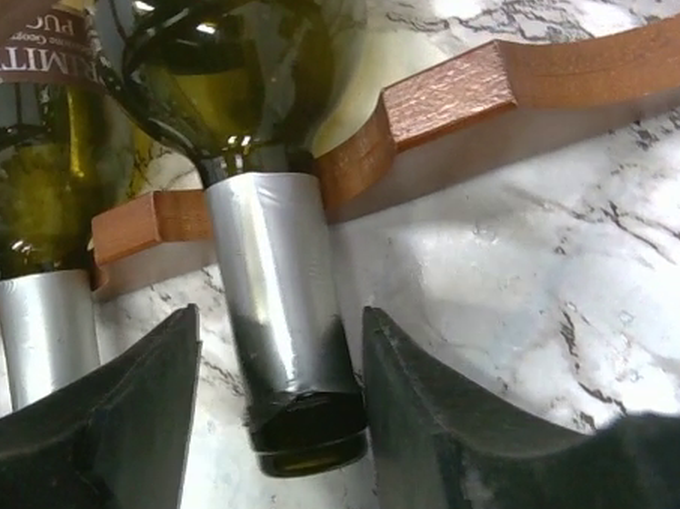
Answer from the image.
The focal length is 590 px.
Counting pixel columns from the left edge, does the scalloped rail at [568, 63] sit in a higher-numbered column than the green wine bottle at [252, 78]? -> Yes
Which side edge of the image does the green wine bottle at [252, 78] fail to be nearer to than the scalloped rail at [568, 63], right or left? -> Right
